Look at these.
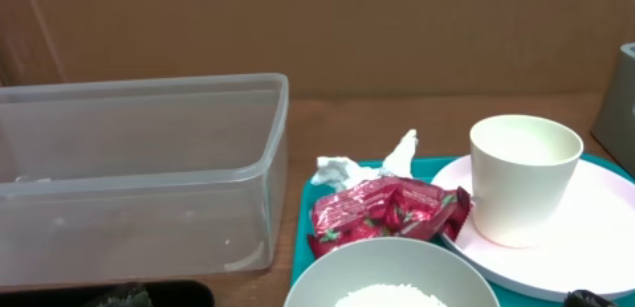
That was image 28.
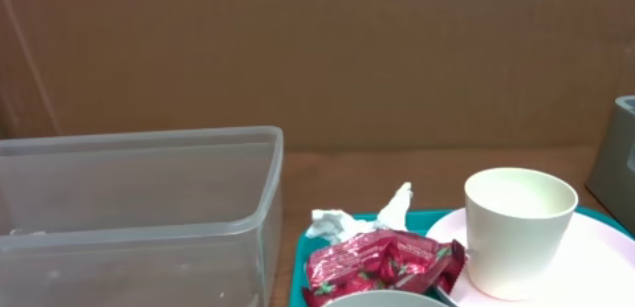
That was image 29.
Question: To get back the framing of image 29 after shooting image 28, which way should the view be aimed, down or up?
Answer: Up.

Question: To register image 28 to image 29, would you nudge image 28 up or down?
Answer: Down.

